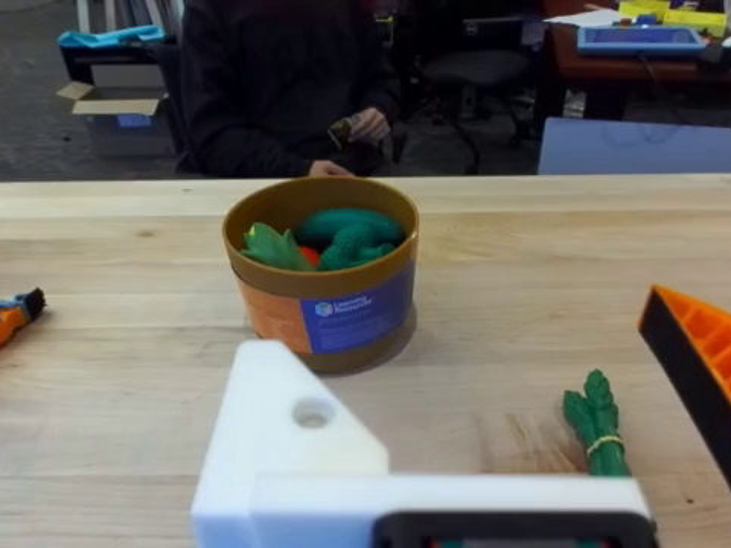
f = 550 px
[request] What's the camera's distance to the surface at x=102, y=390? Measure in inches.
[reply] It's 15.9 in away.
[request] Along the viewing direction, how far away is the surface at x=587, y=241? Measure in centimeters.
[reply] It's roughly 53.8 cm from the lens.
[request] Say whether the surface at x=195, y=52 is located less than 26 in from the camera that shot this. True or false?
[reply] False.
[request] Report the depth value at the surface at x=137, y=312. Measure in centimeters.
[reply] Roughly 47.3 cm from the viewpoint.
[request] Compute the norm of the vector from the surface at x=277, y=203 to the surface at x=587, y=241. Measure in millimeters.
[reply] Roughly 303 mm in a straight line.
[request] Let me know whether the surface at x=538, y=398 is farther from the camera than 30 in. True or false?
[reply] False.
